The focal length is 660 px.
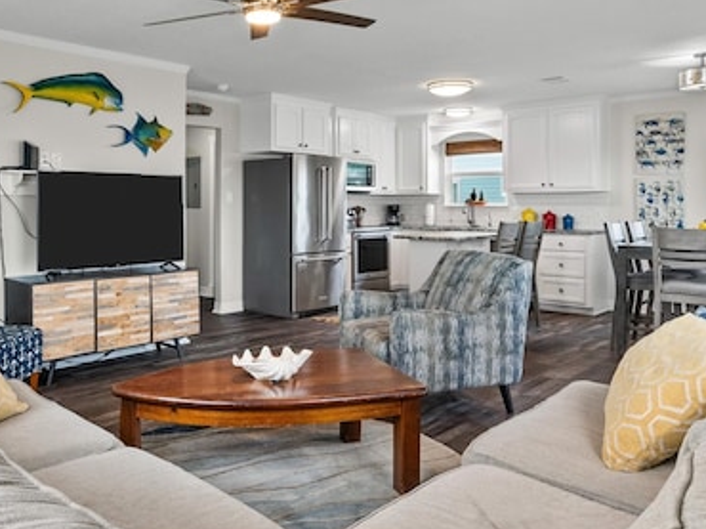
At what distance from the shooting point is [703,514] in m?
0.82

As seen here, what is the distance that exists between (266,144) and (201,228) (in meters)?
1.45

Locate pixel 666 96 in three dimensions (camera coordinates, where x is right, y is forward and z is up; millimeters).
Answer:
(3202, 7115, 1753)

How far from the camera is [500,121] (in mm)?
8184

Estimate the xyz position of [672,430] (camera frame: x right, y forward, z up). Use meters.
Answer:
(0.79, 1.79, -0.41)

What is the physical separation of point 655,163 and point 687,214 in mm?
614

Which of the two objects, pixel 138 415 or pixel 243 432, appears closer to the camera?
pixel 138 415

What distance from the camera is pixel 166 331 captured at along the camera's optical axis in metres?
4.89

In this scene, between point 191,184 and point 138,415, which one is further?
point 191,184

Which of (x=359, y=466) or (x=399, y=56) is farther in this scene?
(x=399, y=56)

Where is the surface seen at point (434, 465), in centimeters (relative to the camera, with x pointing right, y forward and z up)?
(34, 303, -87)

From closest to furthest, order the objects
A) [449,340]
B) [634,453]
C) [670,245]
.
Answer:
[634,453] < [449,340] < [670,245]

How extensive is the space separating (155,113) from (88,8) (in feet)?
4.72

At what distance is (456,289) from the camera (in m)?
4.05

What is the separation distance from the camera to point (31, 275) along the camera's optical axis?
4432mm

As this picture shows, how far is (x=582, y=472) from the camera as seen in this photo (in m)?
1.84

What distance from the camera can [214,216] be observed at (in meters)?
6.90

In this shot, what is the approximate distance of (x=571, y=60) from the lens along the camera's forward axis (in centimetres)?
545

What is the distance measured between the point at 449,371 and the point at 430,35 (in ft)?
7.68

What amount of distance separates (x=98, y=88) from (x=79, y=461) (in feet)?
11.9

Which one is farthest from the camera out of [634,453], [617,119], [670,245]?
[617,119]

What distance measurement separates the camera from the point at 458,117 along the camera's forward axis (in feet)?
25.5

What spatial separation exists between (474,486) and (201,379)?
1341 millimetres
